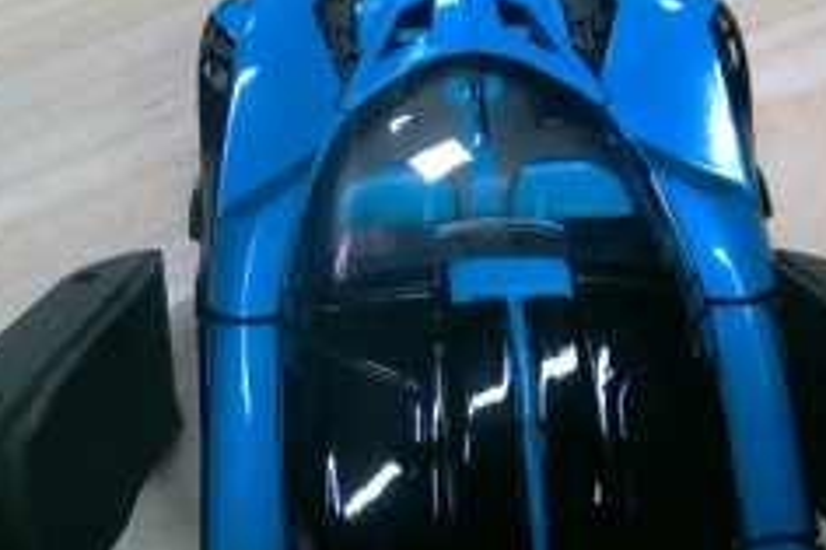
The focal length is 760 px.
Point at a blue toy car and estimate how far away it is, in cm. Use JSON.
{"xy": [502, 492], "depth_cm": 6.9}
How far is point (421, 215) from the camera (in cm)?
7.9
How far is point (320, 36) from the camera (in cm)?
8.6
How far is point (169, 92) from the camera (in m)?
0.12
